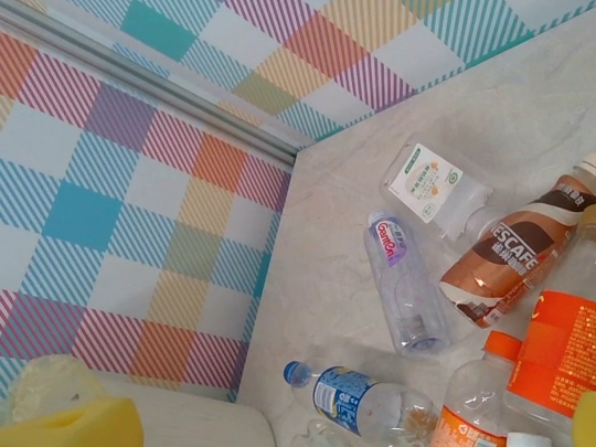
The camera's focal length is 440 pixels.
If the brown-label bottle at [515, 253] and the blue-labelled bottle at [411, 299] swapped places, which one would move rightward in the picture, the blue-labelled bottle at [411, 299] or the brown-label bottle at [515, 253]?
A. the blue-labelled bottle
B. the brown-label bottle
-> A. the blue-labelled bottle
After trading the spots of the blue-labelled bottle at [411, 299] and the brown-label bottle at [515, 253], which way would the blue-labelled bottle at [411, 299] have moved in the picture, right or left?
A. right
B. left
-> A. right
Would nudging the orange-label bottle at [572, 343] a little to the right in the camera's view make the gap between the orange-label bottle at [572, 343] and the gripper larger or smaller?
A. smaller
B. larger
-> B. larger
